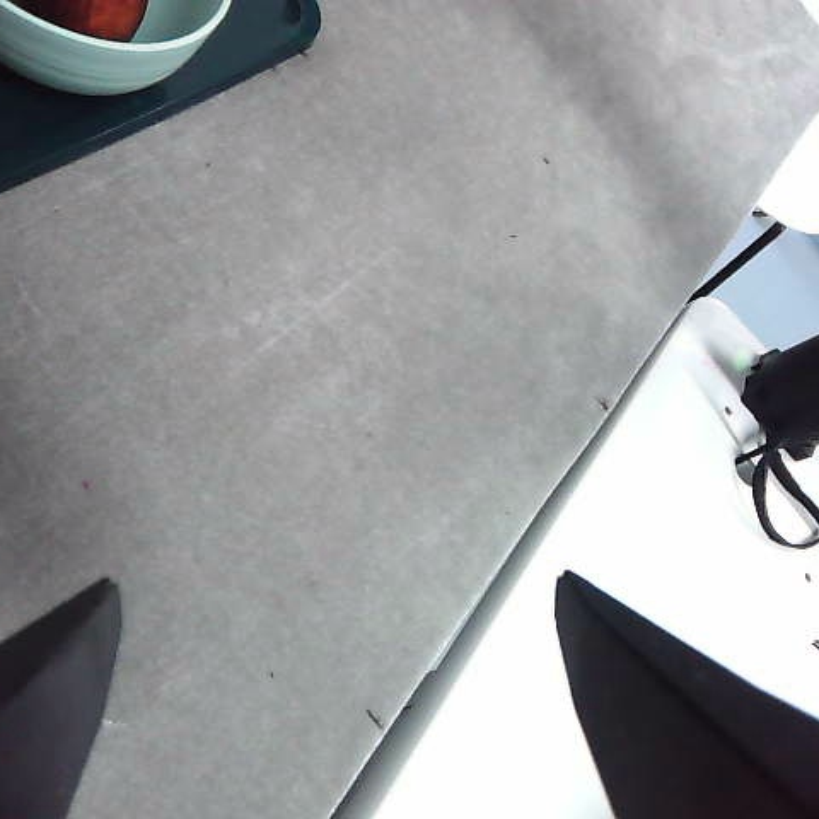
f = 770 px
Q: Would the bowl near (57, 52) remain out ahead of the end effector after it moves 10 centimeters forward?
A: Yes
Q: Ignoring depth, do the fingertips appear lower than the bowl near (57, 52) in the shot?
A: Yes
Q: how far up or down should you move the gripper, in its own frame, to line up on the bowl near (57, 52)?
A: Up: 9.5 centimeters
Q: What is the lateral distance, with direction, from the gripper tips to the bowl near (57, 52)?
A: Left: 10.7 centimeters
